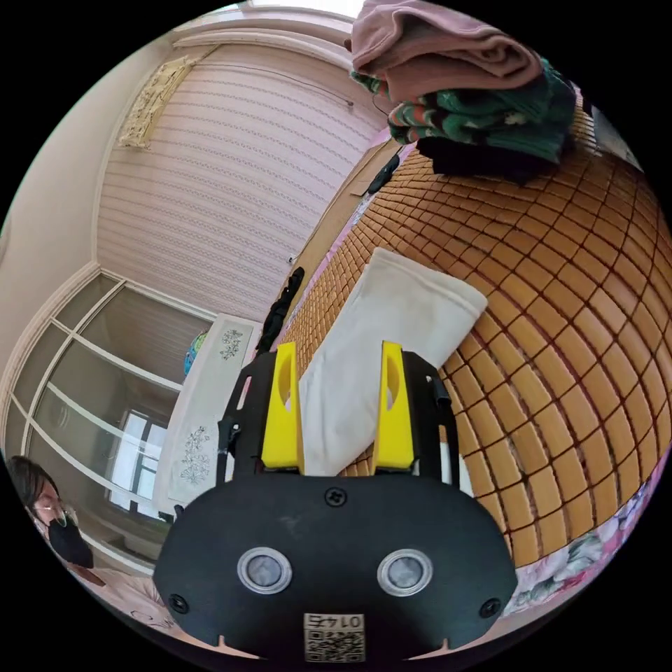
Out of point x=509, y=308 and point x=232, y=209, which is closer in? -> point x=509, y=308
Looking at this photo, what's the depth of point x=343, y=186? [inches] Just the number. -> 40.9
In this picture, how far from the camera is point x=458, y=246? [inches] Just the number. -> 7.6
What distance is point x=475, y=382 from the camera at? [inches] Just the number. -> 5.4
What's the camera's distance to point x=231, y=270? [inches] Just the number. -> 57.2
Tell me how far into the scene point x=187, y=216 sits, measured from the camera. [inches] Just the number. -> 41.7
